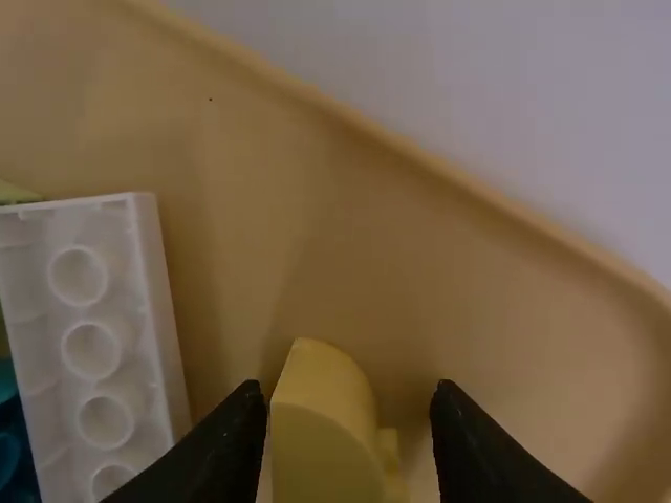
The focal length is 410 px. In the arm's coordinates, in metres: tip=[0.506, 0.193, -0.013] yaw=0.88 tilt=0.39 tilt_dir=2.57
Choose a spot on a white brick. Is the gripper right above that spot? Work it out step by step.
White brick: pixel (157, 314)
Spot straight below the gripper: (346, 403)
Gap right in the picture ~ -0.038 m
Gap up in the picture ~ 0.023 m
Picture right, in the arm's axes = (cos(yaw), sin(yaw)) = (cos(0.88), sin(0.88)) = (0.637, 0.771)
Picture up, in the arm's axes = (-sin(yaw), cos(yaw)) = (-0.771, 0.637)
Move = gap right * picture right + gap up * picture up = -0.038 * (0.637, 0.771) + 0.023 * (-0.771, 0.637) = (-0.042, -0.015) m
Goal = tip + move = (0.506, 0.193) + (-0.042, -0.015) = (0.464, 0.178) m
Length of the move = sqrt((-0.042)**2 + (-0.015)**2) = 0.045 m
Lined up (within 0.02 m)? 0.045 >= 0.02, so no
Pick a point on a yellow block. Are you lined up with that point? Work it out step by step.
Yellow block: pixel (327, 419)
Spot straight below the gripper: (346, 403)
Gap right in the picture ~ -0.002 m
Gap up in the picture ~ 0.007 m (measured parallel to the ground, though from here the point appears below the landing spot)
Picture right, in the arm's axes = (cos(yaw), sin(yaw)) = (cos(0.88), sin(0.88)) = (0.637, 0.771)
Picture up, in the arm's axes = (-sin(yaw), cos(yaw)) = (-0.771, 0.637)
Move = gap right * picture right + gap up * picture up = -0.002 * (0.637, 0.771) + 0.007 * (-0.771, 0.637) = (-0.007, 0.003) m
Goal = tip + move = (0.506, 0.193) + (-0.007, 0.003) = (0.499, 0.196) m
Length of the move = sqrt((-0.007)**2 + 0.003**2) = 0.008 m
Lined up (within 0.02 m)? 0.008 < 0.02, so yes
